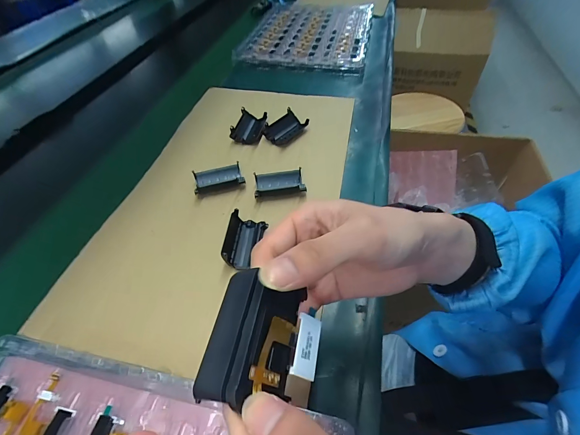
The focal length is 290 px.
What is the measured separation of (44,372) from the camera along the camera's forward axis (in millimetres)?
242

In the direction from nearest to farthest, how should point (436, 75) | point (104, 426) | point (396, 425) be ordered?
point (104, 426)
point (396, 425)
point (436, 75)

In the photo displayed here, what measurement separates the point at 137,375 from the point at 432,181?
0.721m

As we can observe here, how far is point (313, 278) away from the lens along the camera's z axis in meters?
0.149

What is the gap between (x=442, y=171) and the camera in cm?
69.8

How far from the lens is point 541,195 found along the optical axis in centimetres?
31.5

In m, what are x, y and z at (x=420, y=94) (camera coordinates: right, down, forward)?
(0.537, -0.508, 1.184)

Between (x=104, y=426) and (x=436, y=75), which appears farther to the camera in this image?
(x=436, y=75)

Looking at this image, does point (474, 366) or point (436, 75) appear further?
point (436, 75)

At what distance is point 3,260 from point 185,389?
122.4cm

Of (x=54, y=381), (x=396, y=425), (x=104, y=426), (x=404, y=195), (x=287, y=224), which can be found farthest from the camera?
(x=404, y=195)

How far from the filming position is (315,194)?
61.8 cm

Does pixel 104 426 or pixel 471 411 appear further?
pixel 471 411

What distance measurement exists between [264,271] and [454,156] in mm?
673

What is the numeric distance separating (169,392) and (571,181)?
0.411m

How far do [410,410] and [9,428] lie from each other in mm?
413

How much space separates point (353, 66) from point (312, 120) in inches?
8.00

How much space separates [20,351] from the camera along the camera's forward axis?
24.1 centimetres

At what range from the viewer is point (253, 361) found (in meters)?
0.138

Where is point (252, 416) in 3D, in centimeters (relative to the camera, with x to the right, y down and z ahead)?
(-1.6, 8.5, 12.2)

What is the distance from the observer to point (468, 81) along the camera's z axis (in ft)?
4.048

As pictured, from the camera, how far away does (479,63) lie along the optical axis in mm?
1235

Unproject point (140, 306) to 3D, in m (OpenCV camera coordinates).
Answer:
(-0.175, 0.103, 0.336)
